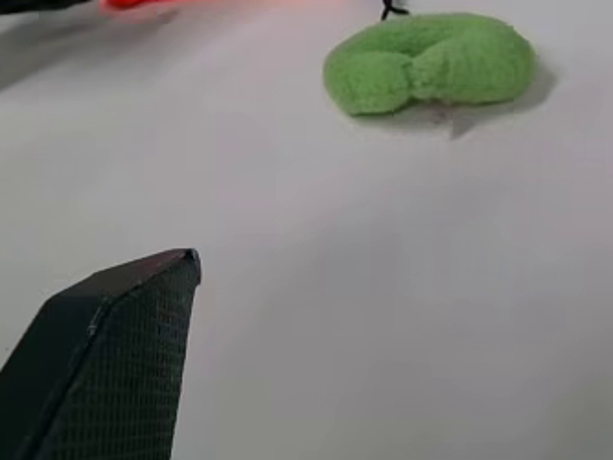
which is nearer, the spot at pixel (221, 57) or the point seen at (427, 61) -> The point seen at (427, 61).
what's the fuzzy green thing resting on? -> a plain white surface
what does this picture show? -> it's a close view of a mostly empty white surface with a fuzzy green object near the top, a bit of something bright red at the top edge and a black gripper finger at the lower left.
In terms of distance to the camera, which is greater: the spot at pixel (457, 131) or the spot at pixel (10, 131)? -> The spot at pixel (10, 131).
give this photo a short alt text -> a soft green item on a white surface, with a dark textured gripper finger in the lower left corner.
